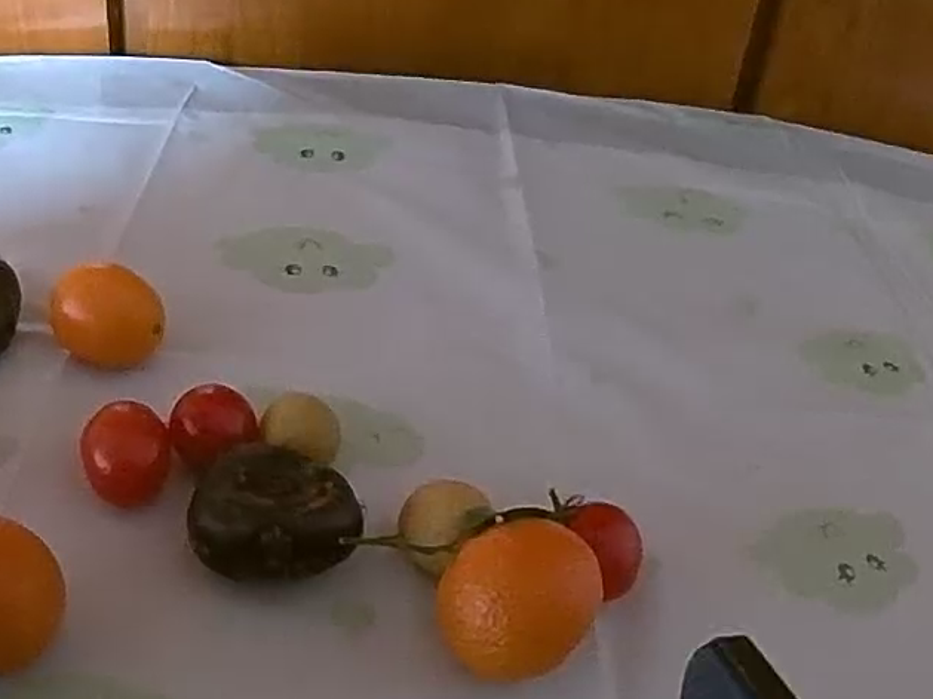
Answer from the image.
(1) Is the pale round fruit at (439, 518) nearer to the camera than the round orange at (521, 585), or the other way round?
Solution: The round orange
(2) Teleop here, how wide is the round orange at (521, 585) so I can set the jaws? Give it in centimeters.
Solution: Approx. 4.1 cm
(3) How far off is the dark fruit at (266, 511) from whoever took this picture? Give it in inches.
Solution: Approx. 9.1 in
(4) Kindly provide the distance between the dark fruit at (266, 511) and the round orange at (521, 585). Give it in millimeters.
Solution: Approx. 67 mm
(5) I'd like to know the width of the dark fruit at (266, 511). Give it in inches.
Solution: Approx. 1.7 in
